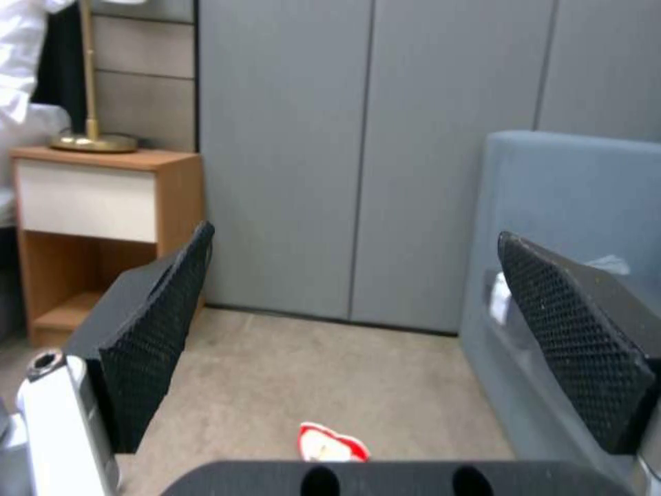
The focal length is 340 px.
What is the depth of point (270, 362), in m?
1.00
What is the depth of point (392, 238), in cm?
118.4
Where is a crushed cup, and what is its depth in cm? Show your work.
Position in the image: (331, 444)
Edge pixels: (297, 441), (363, 443)
Span in the image = sqrt((363 - 297)^2 + (443 - 441)^2) = 66 px
Real span ≈ 14.2 cm
Depth = focal length * real span / span in the image = 340 * 14.2 / 66 = 73.2 cm
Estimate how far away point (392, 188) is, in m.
1.15
